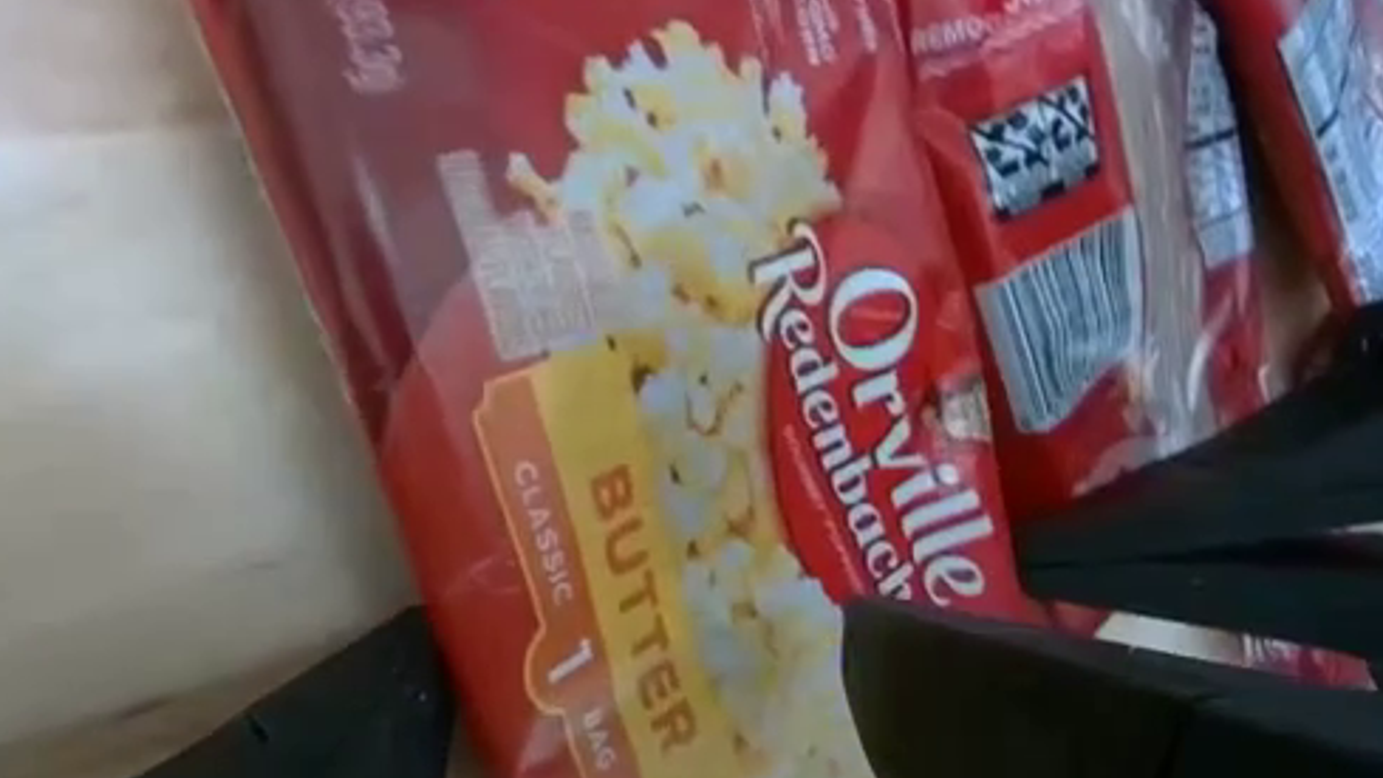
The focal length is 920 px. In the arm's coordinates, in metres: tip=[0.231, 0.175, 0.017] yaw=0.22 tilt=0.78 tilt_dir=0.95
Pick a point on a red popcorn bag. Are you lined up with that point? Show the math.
Red popcorn bag: at (1302, 12)
Where the gripper would land if lowered vertically: (644, 645)
Gap right in the image ≈ 0.166 m
Gap up in the image ≈ 0.134 m
Image right, in the arm's axes = (cos(yaw), sin(yaw)) = (cos(0.22), sin(0.22)) = (0.976, 0.218)
Image up, in the arm's axes = (-sin(yaw), cos(yaw)) = (-0.218, 0.976)
Move = gap right × image right + gap up × image up = 0.166 × (0.976, 0.218) + 0.134 × (-0.218, 0.976) = (0.133, 0.167) m
New position = tip + move = (0.231, 0.175) + (0.133, 0.167) = (0.364, 0.342) m
Length of the move = √(0.133² + 0.167²) = 0.213 m
Lined up (within 0.02 m)? 0.213 ≥ 0.02, so no
